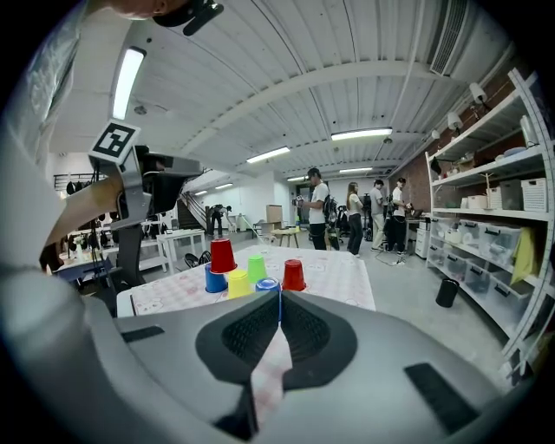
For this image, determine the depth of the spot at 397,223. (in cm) Depth: 228.2 centimetres.
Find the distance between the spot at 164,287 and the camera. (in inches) The spot at 164,287 sits about 12.9 inches away.
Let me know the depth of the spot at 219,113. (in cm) 180.2 centimetres from the camera.
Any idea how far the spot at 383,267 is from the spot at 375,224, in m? Looks like 1.370 metres.
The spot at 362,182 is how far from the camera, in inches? 194.9 inches or so.
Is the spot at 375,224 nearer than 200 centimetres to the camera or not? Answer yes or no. No.
